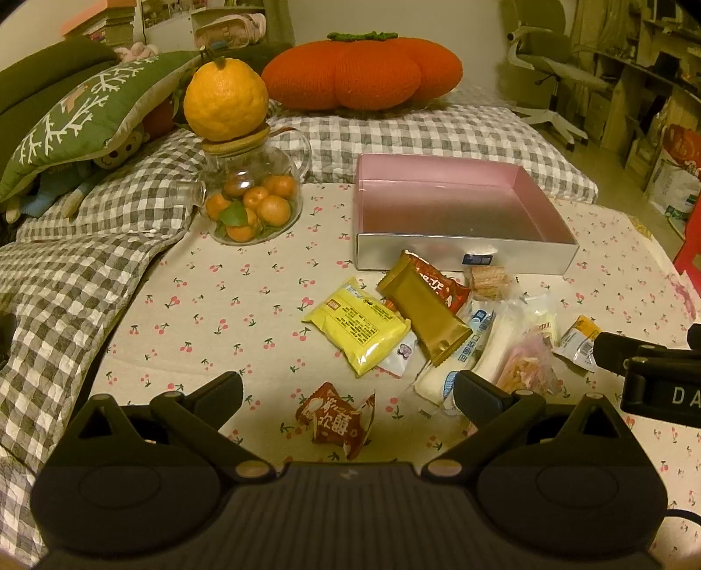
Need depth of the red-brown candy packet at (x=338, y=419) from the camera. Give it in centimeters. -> roughly 20.4 cm
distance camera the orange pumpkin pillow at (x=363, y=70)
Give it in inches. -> roughly 15.3 in
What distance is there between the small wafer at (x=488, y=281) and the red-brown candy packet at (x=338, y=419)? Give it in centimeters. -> roughly 19.3 cm
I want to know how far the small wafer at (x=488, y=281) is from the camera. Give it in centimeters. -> roughly 29.3 cm
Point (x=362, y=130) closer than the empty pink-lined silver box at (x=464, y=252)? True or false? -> false
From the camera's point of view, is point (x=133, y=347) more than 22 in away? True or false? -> false
